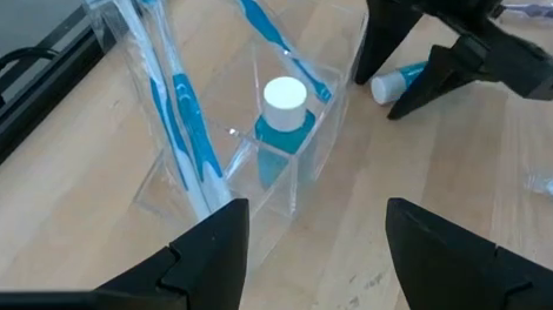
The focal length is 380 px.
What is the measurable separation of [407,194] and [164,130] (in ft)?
0.556

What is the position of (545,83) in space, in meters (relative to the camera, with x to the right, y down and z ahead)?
(0.142, -0.038, 0.197)

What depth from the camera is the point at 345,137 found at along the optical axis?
0.291m

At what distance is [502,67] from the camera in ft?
0.689

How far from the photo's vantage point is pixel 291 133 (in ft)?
0.669

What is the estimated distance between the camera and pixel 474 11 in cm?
22.5

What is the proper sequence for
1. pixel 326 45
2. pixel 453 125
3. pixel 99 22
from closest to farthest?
pixel 99 22 < pixel 453 125 < pixel 326 45

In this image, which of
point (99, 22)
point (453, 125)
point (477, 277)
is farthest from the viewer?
point (453, 125)

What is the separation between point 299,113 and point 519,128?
201 millimetres

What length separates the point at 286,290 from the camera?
233mm

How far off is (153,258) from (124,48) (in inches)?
5.17

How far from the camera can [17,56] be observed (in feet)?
3.894

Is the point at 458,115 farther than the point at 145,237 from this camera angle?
Yes

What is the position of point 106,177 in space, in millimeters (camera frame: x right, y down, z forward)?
(-124, 17, 278)

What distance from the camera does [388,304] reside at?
0.227m

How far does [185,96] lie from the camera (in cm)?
19.8

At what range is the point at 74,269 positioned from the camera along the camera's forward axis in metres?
0.243

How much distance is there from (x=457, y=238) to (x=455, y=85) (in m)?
0.219

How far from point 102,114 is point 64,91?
0.141 ft

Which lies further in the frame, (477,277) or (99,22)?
(99,22)

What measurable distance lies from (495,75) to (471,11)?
0.044 metres

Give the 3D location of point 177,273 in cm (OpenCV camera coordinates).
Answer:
(-1.7, 2.0, 6.5)

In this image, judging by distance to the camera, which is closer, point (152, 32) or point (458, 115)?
point (152, 32)
